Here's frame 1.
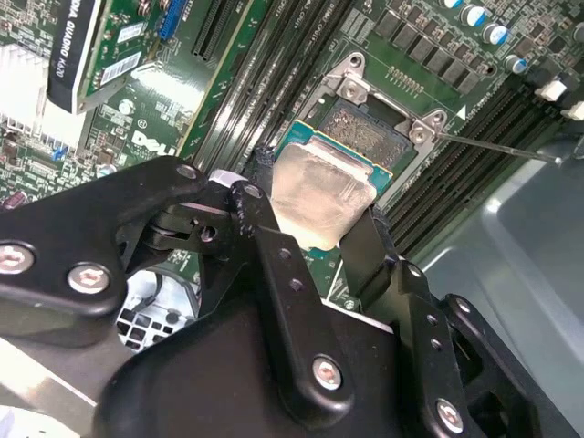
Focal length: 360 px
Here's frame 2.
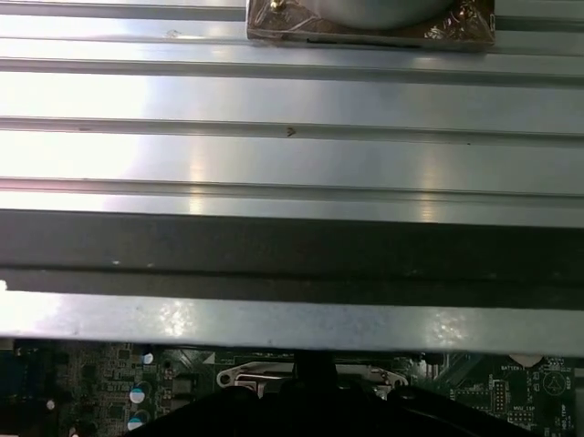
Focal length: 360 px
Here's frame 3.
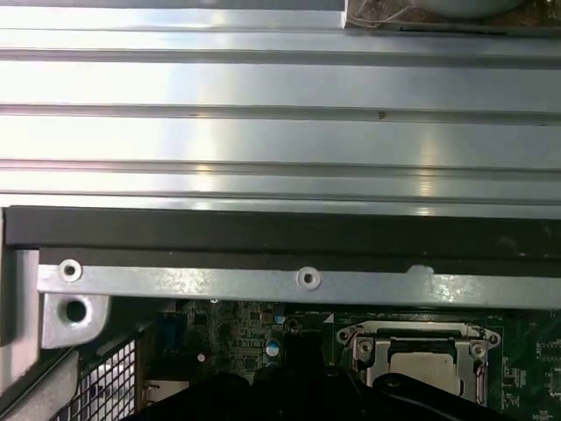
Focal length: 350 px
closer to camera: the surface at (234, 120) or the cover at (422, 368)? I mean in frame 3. The cover at (422, 368)
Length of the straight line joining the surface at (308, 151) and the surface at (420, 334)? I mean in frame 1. 7.5 centimetres
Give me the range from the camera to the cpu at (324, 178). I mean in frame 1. 14.0 centimetres
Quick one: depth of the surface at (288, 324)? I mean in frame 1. 6.7 centimetres
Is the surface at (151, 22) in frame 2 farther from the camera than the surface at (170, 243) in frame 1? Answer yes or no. Yes
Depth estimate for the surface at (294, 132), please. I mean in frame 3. 24.8 centimetres
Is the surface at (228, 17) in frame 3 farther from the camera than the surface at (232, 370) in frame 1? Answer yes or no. Yes
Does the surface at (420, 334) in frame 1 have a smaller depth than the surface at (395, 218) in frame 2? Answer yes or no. Yes
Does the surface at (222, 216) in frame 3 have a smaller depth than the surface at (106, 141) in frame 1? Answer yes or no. Yes
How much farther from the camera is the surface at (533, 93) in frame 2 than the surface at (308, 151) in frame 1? 10.3 centimetres
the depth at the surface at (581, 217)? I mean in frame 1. 17.3 centimetres
